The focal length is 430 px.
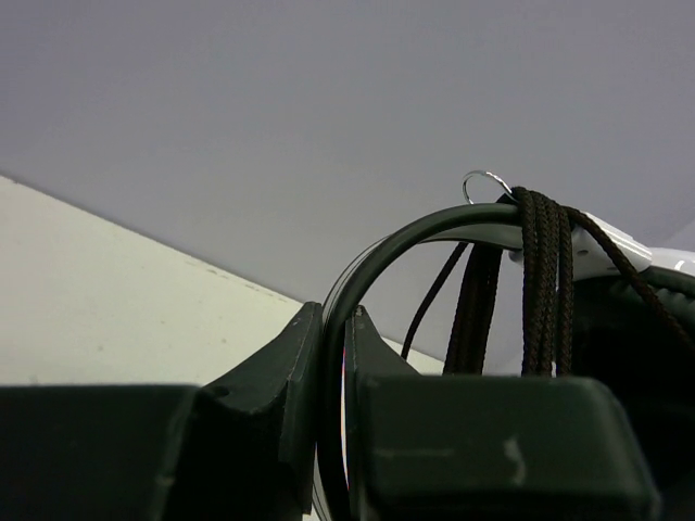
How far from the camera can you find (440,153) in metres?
0.690

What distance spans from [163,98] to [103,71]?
0.080 meters

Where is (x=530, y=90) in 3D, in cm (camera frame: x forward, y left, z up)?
(63.6, -27.2, 26.5)

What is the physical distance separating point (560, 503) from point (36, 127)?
2.571 ft

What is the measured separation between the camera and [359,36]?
574 mm

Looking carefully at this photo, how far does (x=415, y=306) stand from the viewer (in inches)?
35.44

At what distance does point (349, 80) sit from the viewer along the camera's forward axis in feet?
1.997

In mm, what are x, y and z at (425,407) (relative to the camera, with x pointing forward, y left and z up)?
(33, -6, -11)

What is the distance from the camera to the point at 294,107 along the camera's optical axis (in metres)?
0.627

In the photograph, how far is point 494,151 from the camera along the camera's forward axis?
2.277ft

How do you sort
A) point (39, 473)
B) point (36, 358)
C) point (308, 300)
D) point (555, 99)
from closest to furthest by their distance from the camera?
point (39, 473) < point (36, 358) < point (555, 99) < point (308, 300)

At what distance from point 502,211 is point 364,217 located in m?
0.603

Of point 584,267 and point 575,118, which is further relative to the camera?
point 575,118

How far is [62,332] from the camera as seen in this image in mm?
537

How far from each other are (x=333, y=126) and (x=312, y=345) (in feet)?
1.933

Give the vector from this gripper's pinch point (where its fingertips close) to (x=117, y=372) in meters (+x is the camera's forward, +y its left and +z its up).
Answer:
(0.394, 0.295, -0.122)

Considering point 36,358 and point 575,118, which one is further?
point 575,118

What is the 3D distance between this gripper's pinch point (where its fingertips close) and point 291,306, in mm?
695

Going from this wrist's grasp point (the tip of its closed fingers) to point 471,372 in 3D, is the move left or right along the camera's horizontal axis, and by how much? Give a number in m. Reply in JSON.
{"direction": "right", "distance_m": 0.051}

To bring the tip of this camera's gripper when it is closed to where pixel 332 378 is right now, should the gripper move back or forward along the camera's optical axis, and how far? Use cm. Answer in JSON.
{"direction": "back", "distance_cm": 3.0}

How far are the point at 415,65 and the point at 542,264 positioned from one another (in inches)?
21.24

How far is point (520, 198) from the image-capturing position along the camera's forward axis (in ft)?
0.513

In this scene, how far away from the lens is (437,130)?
66.5 cm

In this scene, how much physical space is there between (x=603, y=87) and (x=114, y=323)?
79.8cm

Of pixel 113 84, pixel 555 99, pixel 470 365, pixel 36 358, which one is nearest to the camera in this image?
pixel 470 365

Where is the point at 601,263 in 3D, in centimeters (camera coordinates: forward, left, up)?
(16.9, -10.1, 0.1)

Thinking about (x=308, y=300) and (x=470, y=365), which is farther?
(x=308, y=300)
